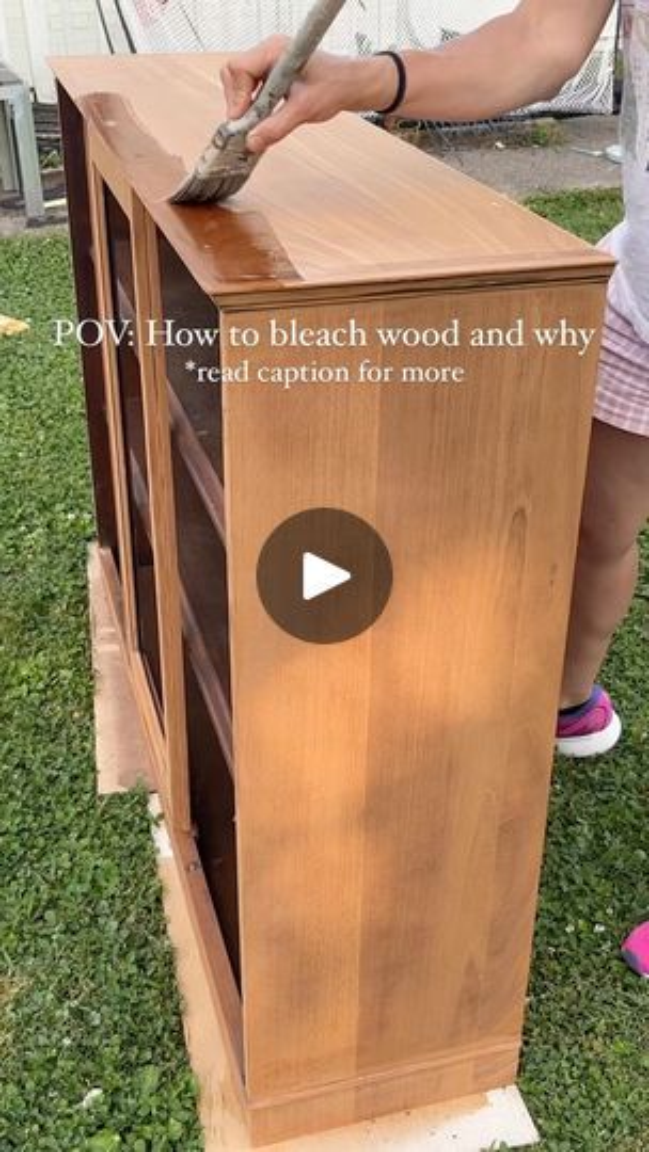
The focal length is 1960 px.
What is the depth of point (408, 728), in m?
1.985
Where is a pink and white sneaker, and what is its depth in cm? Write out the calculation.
Location: (588, 726)
Edge pixels: (558, 752), (611, 705)
Size in pixels = √((611 - 558)² + (752 - 705)²) = 71 px
True size ≈ 10.5 cm
Depth = focal length · true size / size in pixels = 1960 · 10.5 / 71 = 289.9 cm
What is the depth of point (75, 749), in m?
2.883
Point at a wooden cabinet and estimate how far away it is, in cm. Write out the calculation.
Location: (466, 636)
Edge pixels: (210, 56), (398, 1106)
Size in pixels = √((398 - 210)² + (1106 - 56)²) = 1067 px
True size ≈ 110.3 cm
Depth = focal length · true size / size in pixels = 1960 · 110.3 / 1067 = 202.6 cm
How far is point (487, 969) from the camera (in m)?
2.177
